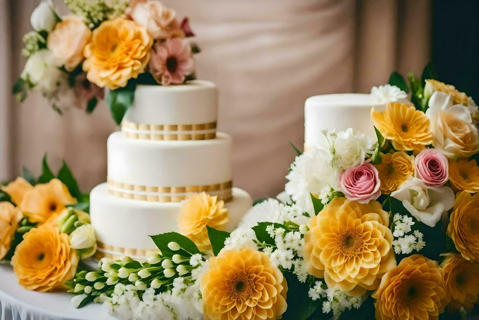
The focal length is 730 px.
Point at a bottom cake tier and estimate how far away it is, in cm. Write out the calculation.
Location: (143, 221)
Endpoints: (94, 227), (251, 205)
Apparent span = sqrt((251 - 94)^2 + (227 - 205)^2) = 159 px
True span ≈ 25.0 cm
Distance = focal length * true span / apparent span = 730 * 25.0 / 159 = 114.8 cm
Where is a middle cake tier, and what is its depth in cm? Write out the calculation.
Location: (168, 168)
Endpoints: (108, 168), (231, 168)
Apparent span = 231 - 108 = 123 px
True span ≈ 19.5 cm
Distance = focal length * true span / apparent span = 730 * 19.5 / 123 = 115.7 cm
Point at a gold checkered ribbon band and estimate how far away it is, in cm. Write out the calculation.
Location: (168, 191)
Endpoints: (108, 190), (231, 191)
Apparent span = sqrt((231 - 108)^2 + (191 - 190)^2) = 123 px
True span ≈ 19.6 cm
Distance = focal length * true span / apparent span = 730 * 19.6 / 123 = 116.3 cm
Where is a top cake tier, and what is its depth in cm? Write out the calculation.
Location: (173, 112)
Endpoints: (123, 119), (217, 106)
Apparent span = sqrt((217 - 123)^2 + (119 - 106)^2) = 95 px
True span ≈ 15.2 cm
Distance = focal length * true span / apparent span = 730 * 15.2 / 95 = 116.8 cm
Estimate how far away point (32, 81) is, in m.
1.222
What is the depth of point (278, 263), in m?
0.980
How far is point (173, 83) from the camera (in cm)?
119.4
